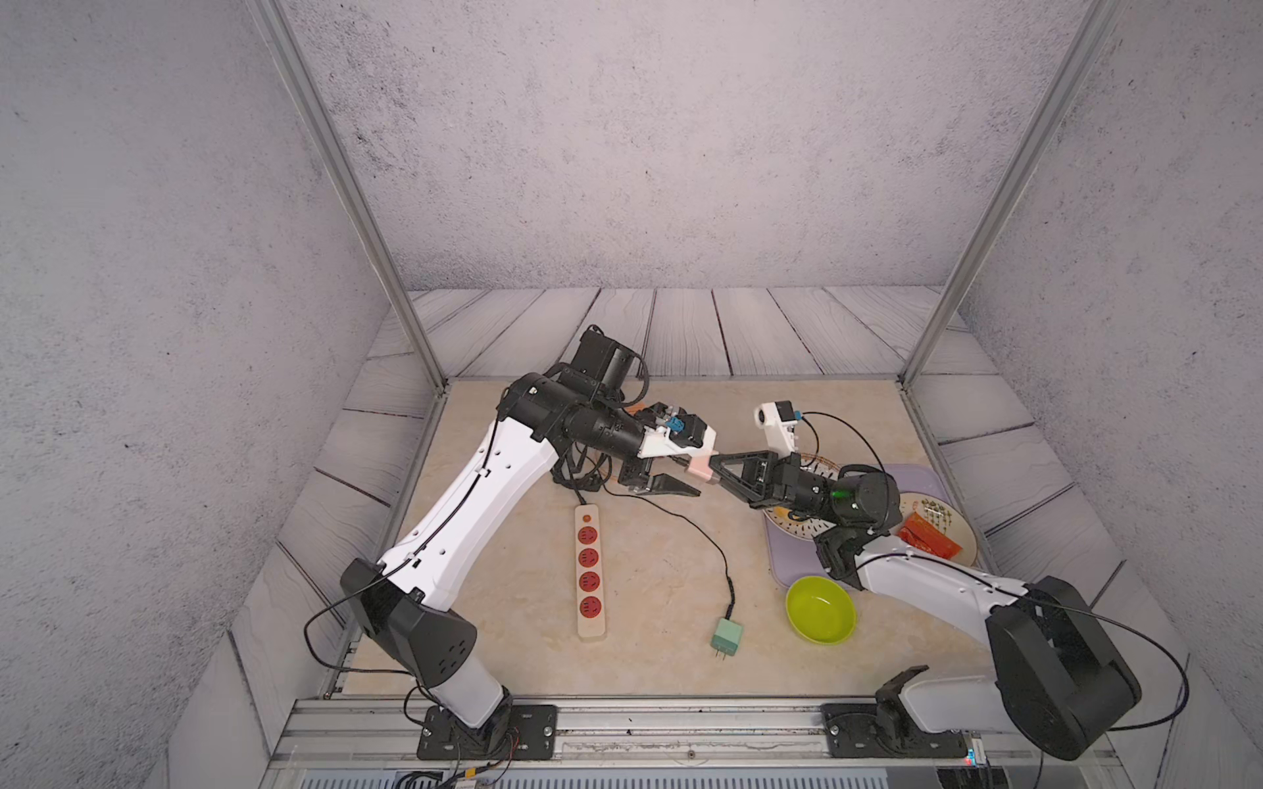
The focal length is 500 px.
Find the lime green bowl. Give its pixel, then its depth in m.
(822, 612), 0.866 m
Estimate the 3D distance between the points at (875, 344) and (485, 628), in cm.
104.6
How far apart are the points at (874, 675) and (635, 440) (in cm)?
58.1
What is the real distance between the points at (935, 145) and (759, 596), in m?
0.845
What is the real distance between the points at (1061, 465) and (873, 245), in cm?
51.7
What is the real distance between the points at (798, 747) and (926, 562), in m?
0.381
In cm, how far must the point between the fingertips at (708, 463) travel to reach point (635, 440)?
11.2
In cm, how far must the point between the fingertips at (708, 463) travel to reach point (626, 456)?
11.5
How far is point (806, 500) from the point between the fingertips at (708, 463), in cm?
13.5
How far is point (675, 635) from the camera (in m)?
0.843
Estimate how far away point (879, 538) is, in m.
0.631
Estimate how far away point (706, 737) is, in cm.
75.4
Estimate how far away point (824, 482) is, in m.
0.658
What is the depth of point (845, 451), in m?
1.096
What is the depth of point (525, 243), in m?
1.002
